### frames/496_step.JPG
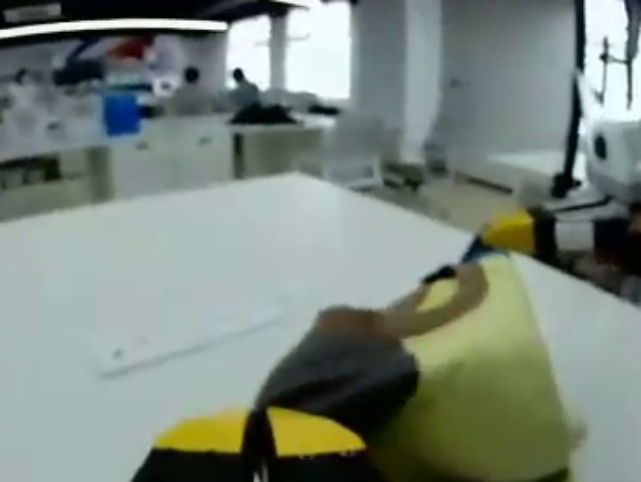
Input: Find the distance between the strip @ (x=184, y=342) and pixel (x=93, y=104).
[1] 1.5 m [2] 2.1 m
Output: 2
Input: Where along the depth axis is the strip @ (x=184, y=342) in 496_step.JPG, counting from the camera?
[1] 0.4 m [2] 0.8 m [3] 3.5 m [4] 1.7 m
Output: 1
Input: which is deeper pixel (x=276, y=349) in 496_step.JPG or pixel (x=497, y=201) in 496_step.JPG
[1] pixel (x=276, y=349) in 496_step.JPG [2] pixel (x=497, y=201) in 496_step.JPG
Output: 2
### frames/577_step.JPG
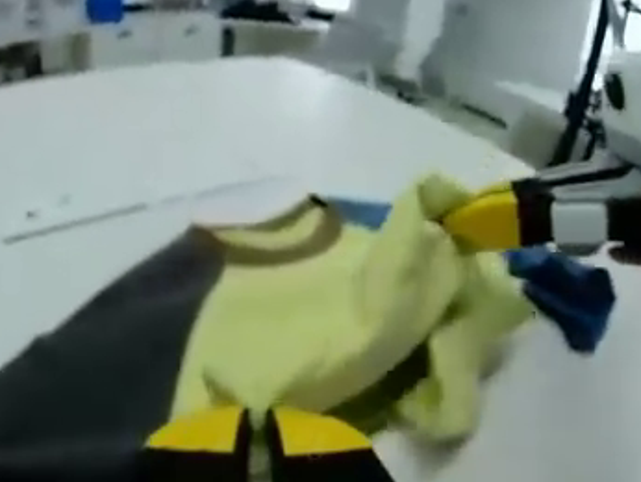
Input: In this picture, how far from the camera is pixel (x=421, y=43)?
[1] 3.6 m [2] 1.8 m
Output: 1
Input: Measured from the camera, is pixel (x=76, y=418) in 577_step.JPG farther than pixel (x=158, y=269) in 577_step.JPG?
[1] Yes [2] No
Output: 2
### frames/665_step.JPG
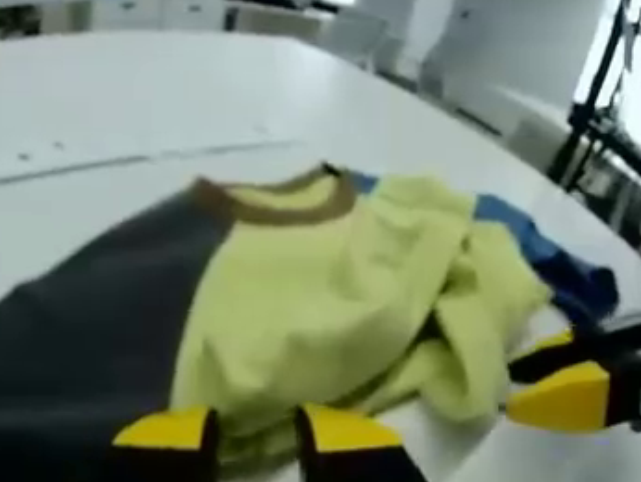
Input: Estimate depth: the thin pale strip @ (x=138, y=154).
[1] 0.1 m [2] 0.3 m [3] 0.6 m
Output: 2
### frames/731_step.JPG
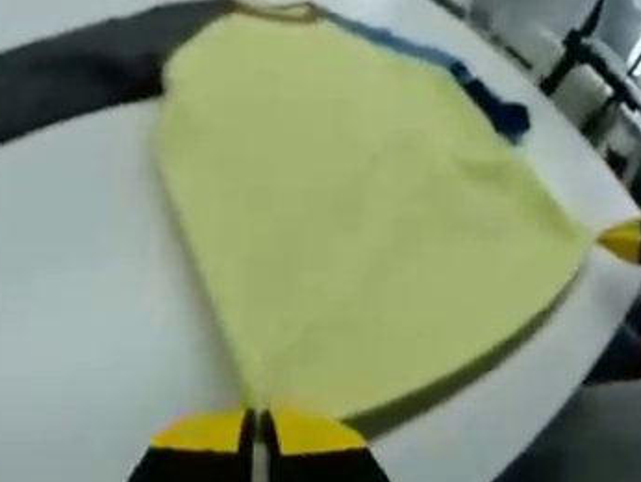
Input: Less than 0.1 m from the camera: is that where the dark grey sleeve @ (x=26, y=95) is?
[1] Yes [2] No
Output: 2
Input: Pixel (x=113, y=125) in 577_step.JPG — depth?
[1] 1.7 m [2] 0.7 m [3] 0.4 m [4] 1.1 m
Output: 3
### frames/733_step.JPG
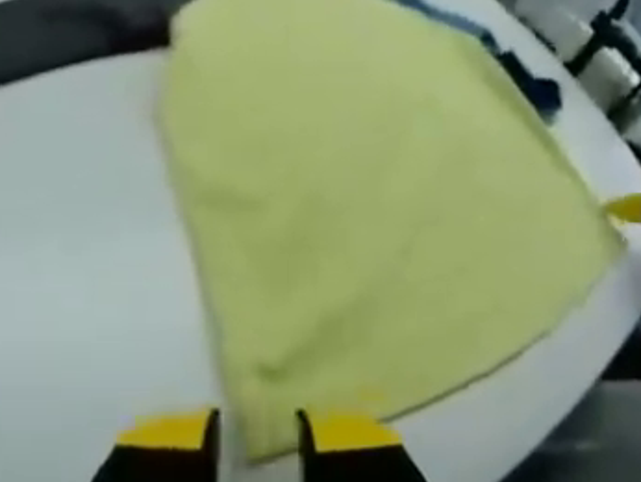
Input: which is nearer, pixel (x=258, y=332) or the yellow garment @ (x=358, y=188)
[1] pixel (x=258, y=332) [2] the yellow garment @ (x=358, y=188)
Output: 1
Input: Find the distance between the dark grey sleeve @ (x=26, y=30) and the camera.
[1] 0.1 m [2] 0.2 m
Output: 2
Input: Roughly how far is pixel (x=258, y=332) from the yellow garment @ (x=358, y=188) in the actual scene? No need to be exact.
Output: 0.1 m.
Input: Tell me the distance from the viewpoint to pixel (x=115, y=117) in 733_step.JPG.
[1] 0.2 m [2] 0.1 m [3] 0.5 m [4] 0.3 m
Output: 1
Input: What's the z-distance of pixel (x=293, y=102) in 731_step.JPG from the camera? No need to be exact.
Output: 0.3 m.
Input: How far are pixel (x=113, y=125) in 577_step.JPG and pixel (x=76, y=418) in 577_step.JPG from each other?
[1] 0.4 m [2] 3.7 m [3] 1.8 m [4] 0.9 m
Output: 1
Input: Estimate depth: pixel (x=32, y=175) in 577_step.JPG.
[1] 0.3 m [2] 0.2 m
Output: 1
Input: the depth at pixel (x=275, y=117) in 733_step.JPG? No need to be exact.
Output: 0.2 m.
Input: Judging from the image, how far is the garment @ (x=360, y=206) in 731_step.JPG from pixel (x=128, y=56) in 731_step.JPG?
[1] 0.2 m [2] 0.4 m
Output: 1
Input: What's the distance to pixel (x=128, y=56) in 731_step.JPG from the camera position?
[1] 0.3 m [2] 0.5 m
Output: 1
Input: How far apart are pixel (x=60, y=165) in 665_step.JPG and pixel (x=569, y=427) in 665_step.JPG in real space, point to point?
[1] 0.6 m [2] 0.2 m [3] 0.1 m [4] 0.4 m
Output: 4
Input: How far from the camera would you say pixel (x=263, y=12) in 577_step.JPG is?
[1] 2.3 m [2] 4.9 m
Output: 1
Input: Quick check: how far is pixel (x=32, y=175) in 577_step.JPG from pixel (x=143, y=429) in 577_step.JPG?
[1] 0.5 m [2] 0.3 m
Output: 2
